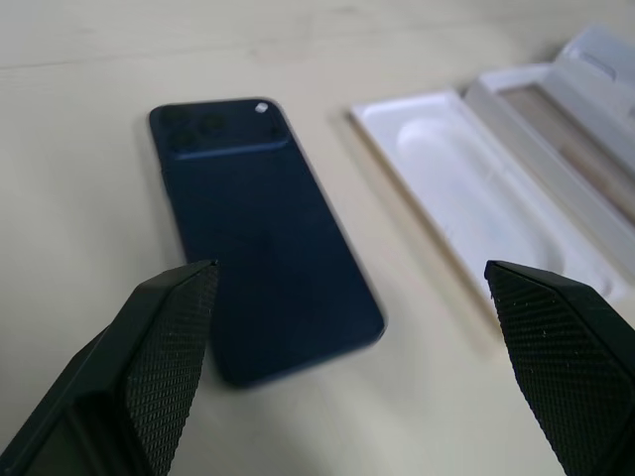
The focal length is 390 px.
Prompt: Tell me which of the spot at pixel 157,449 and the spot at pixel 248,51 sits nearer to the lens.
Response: spot at pixel 157,449

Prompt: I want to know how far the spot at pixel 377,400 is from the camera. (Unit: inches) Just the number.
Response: 6.0

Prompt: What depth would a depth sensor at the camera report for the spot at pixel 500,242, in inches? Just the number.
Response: 8.6

